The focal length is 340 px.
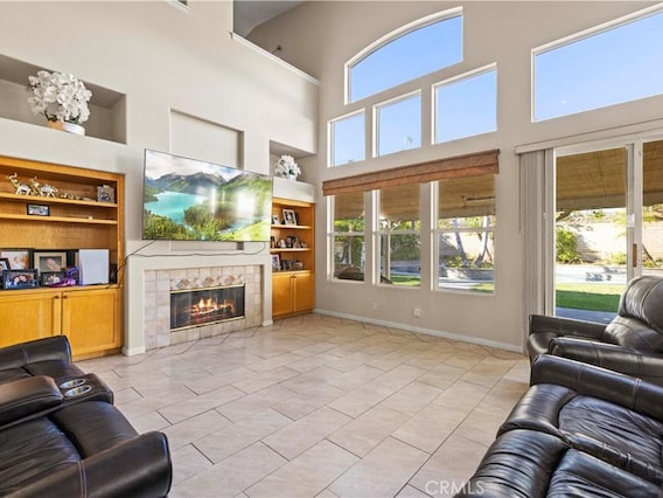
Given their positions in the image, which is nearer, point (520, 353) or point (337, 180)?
point (520, 353)

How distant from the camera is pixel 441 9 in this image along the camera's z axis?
4751 millimetres

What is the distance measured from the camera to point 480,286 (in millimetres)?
4441

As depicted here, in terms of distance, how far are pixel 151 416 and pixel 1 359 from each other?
3.19 feet

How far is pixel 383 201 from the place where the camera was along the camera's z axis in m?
5.52

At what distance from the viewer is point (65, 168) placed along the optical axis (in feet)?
12.0

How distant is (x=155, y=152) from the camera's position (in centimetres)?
401

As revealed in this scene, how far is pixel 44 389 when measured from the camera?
154 cm

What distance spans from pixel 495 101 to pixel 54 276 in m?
5.63

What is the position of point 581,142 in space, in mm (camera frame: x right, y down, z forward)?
(2776, -1182, 3616)

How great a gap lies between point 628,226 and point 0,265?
6.44 m

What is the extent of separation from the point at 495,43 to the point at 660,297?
3.54 meters

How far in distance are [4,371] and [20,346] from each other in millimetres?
215

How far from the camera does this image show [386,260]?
18.0 feet

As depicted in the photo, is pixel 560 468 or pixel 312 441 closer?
pixel 560 468

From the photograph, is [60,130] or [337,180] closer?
[60,130]

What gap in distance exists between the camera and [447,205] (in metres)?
4.78

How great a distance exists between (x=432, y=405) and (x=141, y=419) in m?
2.20

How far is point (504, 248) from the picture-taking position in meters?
4.19

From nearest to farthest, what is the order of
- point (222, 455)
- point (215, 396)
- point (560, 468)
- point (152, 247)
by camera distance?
point (560, 468)
point (222, 455)
point (215, 396)
point (152, 247)

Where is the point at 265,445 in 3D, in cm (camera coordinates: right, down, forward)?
(-41, 124, 214)

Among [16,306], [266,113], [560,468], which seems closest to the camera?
[560,468]

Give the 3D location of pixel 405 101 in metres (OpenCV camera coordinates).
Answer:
(1.17, -2.32, 5.24)
